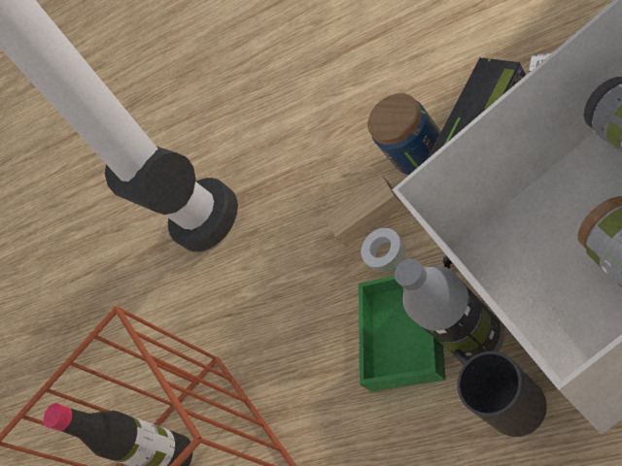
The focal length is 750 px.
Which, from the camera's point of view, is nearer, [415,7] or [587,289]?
[587,289]

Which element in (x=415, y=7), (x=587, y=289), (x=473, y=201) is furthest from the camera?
(x=415, y=7)

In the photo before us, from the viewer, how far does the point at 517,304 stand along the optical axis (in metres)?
0.898

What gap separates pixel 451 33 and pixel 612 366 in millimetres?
640

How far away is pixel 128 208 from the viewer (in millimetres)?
1379

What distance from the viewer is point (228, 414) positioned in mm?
1053

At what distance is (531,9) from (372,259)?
1.443ft

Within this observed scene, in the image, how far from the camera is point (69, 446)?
3.899 feet

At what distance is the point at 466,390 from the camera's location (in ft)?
2.649

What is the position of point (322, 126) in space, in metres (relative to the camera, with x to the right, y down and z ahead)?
(0.018, -0.172, 1.210)

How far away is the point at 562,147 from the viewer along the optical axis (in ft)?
3.077

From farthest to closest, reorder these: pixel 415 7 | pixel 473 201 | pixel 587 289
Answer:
pixel 415 7 > pixel 473 201 > pixel 587 289

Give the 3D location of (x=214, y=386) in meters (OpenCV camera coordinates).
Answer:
(-0.126, 0.201, 0.979)

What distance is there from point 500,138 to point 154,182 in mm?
499

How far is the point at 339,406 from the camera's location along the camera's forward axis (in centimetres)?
96.7

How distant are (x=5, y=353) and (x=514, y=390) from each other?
37.56 inches

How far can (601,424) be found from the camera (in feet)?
2.521

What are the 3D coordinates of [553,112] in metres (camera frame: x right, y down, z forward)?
(0.287, -0.143, 0.886)

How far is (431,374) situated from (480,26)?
1.794 ft

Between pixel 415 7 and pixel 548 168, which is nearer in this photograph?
pixel 548 168

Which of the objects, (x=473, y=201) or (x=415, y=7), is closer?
(x=473, y=201)

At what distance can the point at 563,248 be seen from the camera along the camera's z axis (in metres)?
0.900

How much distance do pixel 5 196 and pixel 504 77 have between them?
3.706 feet
